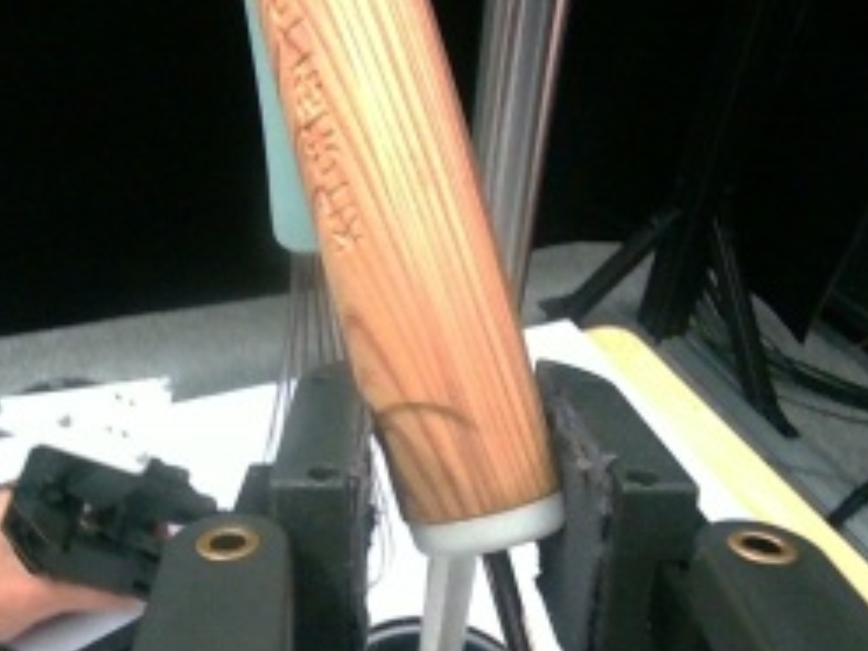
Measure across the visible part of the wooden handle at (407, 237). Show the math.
Physical size ~ 2.0 cm
Opposite edges: (326, 259), (485, 216)
Size in pixels = sqrt((485 - 326)**2 + (259 - 216)**2) = 165 px
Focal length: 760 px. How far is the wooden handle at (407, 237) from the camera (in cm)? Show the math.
Depth = focal length * physical size / size in pixels = 760 * 2.0 / 165 = 9.2 cm
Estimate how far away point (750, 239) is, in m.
1.540
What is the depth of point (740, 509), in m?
0.495
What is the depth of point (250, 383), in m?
1.425
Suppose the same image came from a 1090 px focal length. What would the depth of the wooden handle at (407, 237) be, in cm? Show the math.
Depth = focal length * physical size / size in pixels = 1090 * 2.0 / 165 = 13.2 cm
